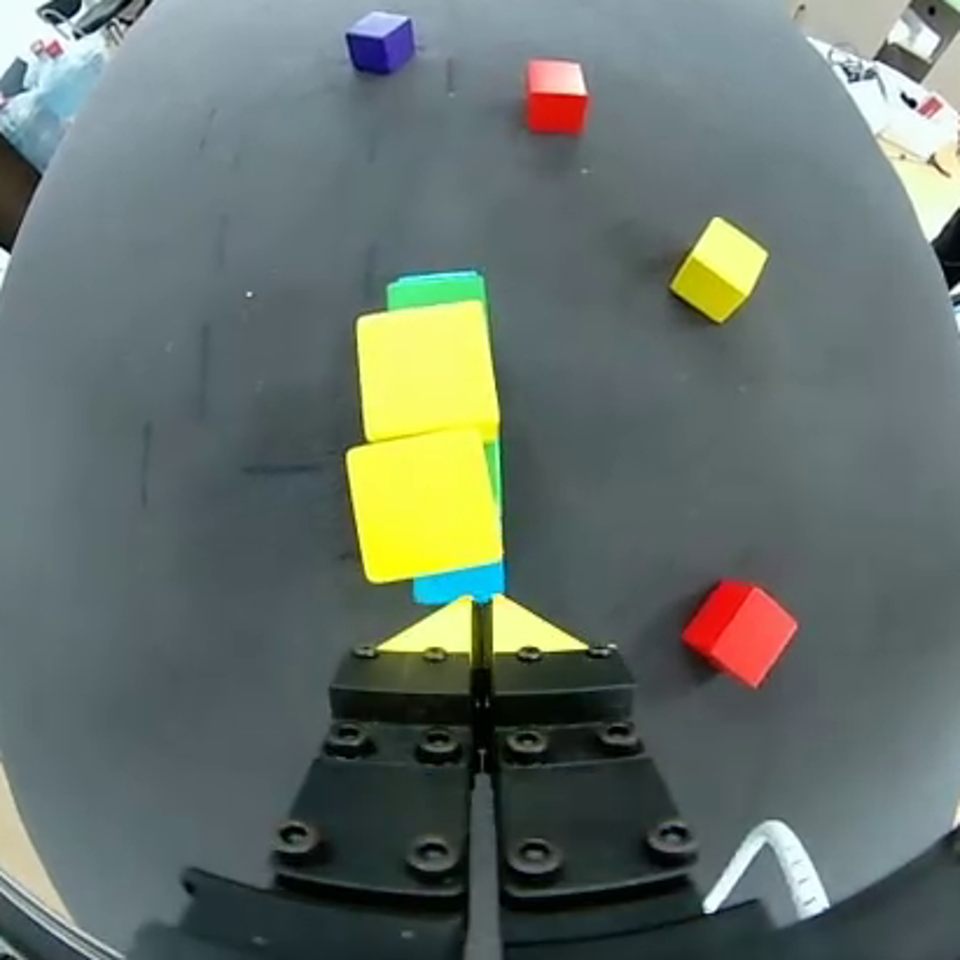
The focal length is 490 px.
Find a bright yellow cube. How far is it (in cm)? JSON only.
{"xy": [423, 356], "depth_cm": 11.5}
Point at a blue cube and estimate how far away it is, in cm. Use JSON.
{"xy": [381, 40], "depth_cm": 22.6}
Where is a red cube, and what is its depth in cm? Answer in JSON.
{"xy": [741, 627], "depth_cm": 15.3}
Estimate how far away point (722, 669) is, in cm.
16.7
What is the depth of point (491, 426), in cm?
11.5
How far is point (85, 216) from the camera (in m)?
0.235
